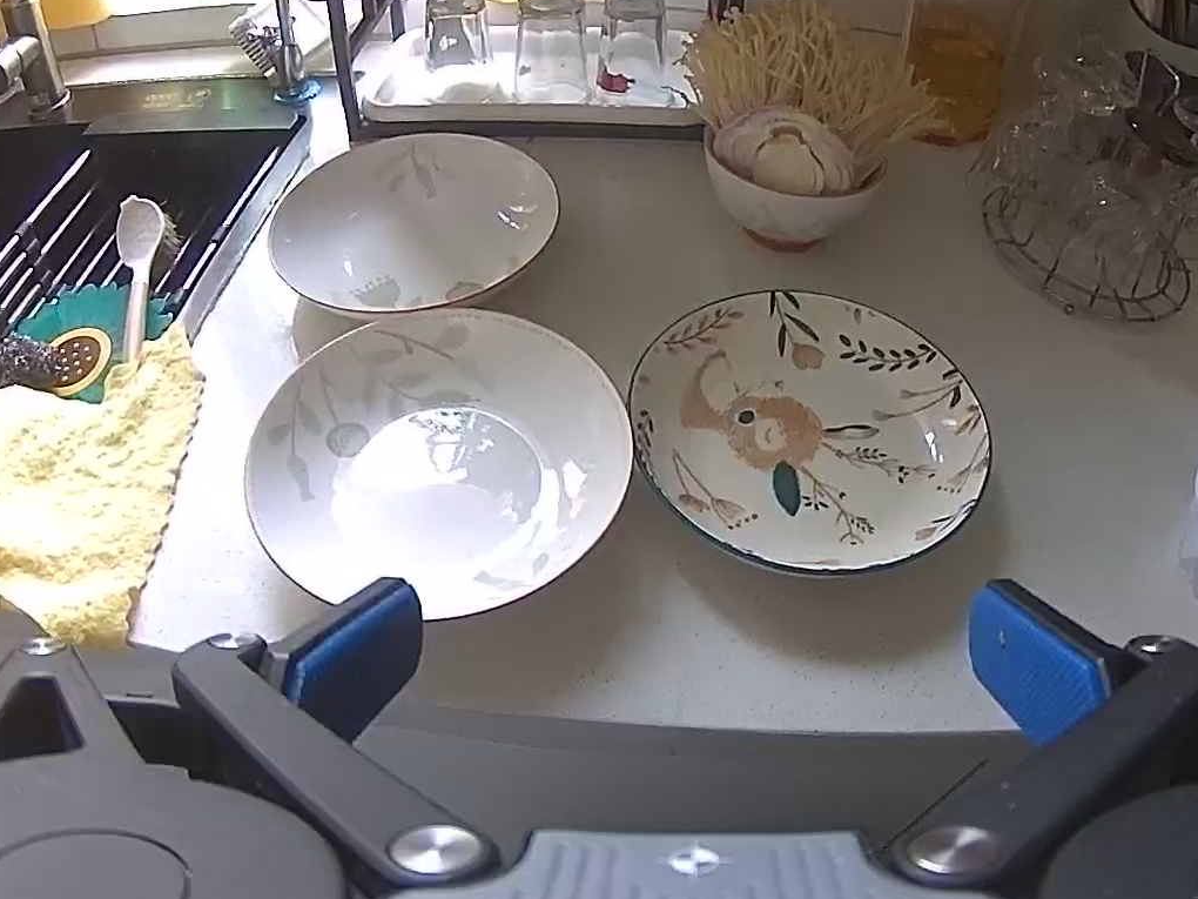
Pushing it toward the image centre, which direction does the patterned bowl located at column 801, row 428 go: left or right? Left.
The patterned bowl located at column 801, row 428 never gets reached by a sideways scan starting at the image centre if the scan goes which way, left or right? Left.
If x were measured rightward from the left edge, which of the white ceramic bowl located at column 416, row 221 and the image centre would have the higher x, the object or the centre? The centre.
